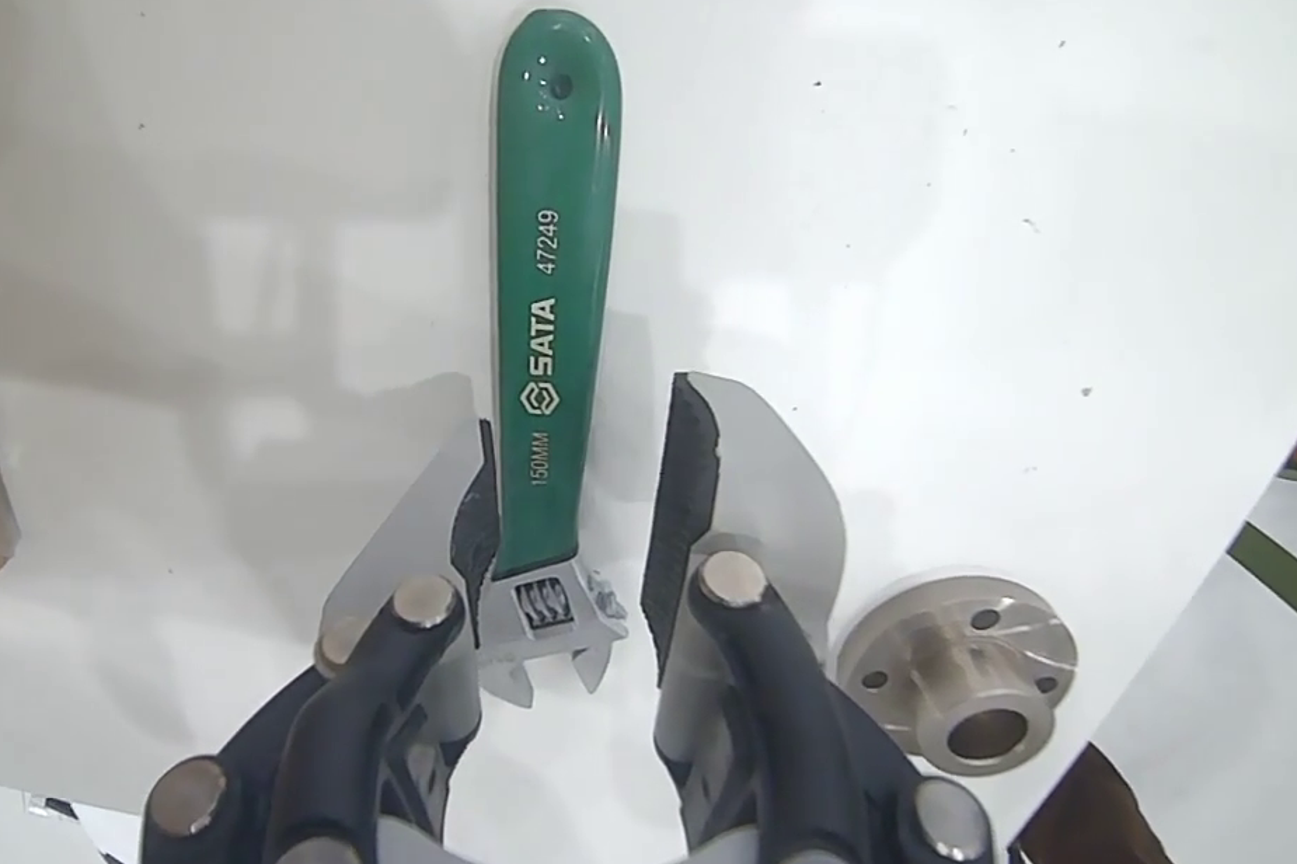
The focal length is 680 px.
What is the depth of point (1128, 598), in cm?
15.6
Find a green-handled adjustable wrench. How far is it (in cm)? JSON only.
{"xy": [553, 279], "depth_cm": 12.2}
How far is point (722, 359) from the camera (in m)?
0.14
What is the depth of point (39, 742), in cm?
21.2
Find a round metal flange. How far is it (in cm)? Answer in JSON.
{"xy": [961, 687], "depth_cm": 15.2}
